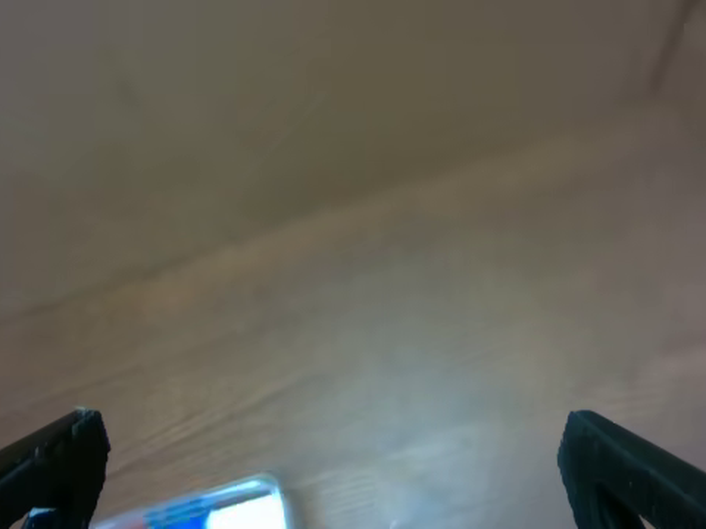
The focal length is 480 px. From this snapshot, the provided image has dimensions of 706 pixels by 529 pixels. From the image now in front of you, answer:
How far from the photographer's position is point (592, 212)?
2.126 feet

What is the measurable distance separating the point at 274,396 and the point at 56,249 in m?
0.377

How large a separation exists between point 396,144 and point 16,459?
0.653 metres

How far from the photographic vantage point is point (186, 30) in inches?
18.36

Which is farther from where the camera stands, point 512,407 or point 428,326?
point 428,326

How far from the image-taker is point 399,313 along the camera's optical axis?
630mm

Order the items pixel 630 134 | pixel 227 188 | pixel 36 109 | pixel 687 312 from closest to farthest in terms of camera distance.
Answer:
pixel 36 109 < pixel 687 312 < pixel 227 188 < pixel 630 134

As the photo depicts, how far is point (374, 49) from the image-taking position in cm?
54.9

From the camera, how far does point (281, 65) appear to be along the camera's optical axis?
531 millimetres

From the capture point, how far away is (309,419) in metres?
0.582

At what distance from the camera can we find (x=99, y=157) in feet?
1.819

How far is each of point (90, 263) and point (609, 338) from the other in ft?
2.328

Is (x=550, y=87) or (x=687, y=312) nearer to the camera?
(x=687, y=312)

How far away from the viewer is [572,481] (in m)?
0.093

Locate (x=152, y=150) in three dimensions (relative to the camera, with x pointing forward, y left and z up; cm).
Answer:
(56.9, 24.6, 14.0)

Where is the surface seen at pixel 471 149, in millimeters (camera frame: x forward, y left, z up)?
(729, -177, 174)

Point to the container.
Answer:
[214, 509]

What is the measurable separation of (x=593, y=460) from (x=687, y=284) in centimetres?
60.3
